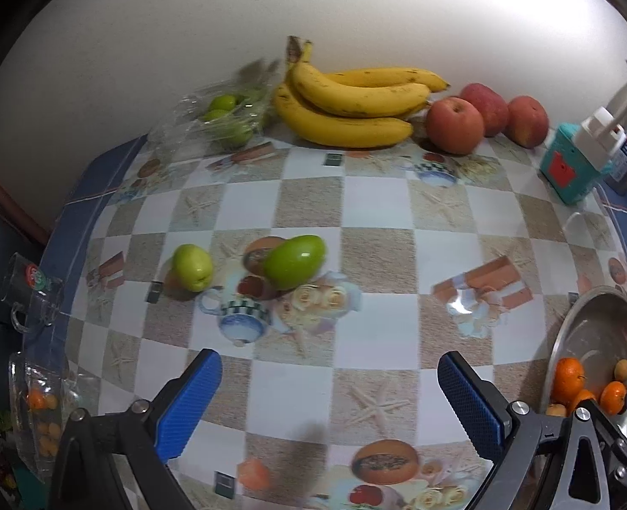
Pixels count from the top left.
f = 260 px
Q1. So how far away from us is the checkered tabletop seen at (379, 336) in this picture, in cm? Number only.
A1. 18.8

Q2. Estimate the distance from the camera to the spot at (360, 185). (in cm) Number only.
A2. 25.4

Q3. From this vantage point, how far off is the spot at (399, 231), in cm? Number only.
A3. 22.5

Q4. Tell me if the spot at (289, 105) is beyond 65 centimetres from the camera. Reply YES or NO.
A4. NO

Q5. Estimate the distance from the camera to the spot at (162, 181). (in cm) Number only.
A5. 31.7

Q6. From where the camera sits, does the spot at (302, 99) lie nearer than the spot at (521, 206)? Reply YES or NO.
A6. NO

Q7. Are the camera and the spot at (410, 325) less than 15 centimetres apart? Reply YES or NO.
A7. NO

